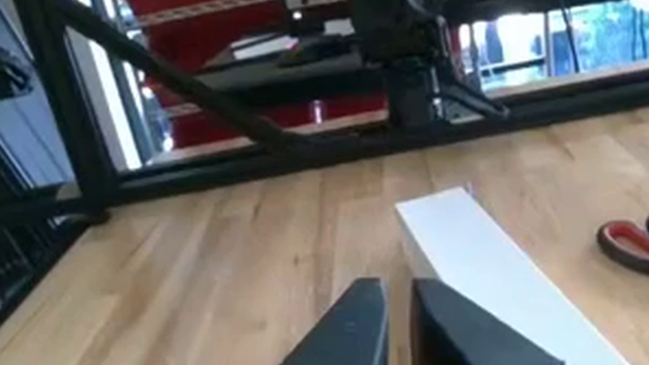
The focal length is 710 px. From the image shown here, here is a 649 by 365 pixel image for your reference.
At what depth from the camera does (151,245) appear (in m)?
0.654

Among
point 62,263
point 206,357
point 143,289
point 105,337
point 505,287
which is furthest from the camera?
point 62,263

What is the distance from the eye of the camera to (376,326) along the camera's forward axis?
85 millimetres

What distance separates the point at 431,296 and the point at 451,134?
2.155 feet

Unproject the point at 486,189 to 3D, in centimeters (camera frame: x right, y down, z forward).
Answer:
(13.9, 0.6, 60.8)

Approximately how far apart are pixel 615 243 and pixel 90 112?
54.7 centimetres

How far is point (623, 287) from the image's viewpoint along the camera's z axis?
1.409 feet

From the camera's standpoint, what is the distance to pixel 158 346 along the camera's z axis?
0.481 m

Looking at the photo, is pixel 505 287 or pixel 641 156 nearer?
pixel 505 287

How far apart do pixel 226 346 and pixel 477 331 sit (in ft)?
1.306

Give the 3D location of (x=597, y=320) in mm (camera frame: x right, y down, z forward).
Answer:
(158, 80, 405)

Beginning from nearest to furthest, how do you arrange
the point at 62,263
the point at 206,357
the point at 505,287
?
1. the point at 505,287
2. the point at 206,357
3. the point at 62,263

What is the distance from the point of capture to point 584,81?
0.787m

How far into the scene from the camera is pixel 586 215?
0.526 m

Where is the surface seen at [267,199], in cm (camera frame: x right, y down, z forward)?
(-5.6, 1.7, 69.9)

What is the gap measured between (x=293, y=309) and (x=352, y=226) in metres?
0.124

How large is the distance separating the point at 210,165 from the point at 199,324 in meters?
0.329

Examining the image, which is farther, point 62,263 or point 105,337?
point 62,263

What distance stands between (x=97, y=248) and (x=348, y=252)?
0.878 ft

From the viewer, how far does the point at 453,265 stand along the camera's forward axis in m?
0.387

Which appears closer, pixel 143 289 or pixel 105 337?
pixel 105 337

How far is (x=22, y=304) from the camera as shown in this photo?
59.2 cm

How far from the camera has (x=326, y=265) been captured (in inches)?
21.28
